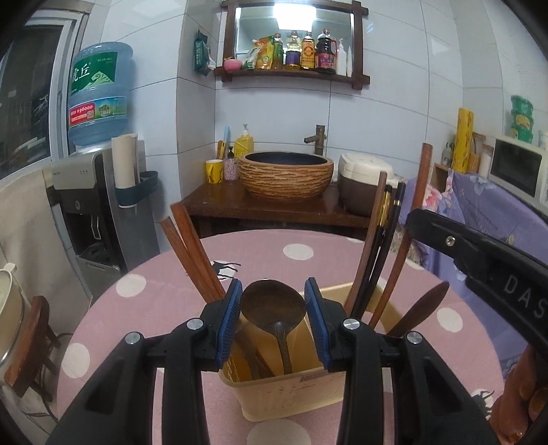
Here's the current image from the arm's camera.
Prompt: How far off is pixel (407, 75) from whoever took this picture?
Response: 31.2 inches

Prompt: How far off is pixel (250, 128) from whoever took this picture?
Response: 40.5 inches

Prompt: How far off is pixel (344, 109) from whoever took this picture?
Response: 37.2 inches

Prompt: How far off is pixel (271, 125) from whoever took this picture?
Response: 40.1 inches

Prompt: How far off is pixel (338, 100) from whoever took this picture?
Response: 36.6 inches

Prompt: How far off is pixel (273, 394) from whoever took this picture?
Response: 4.5 inches

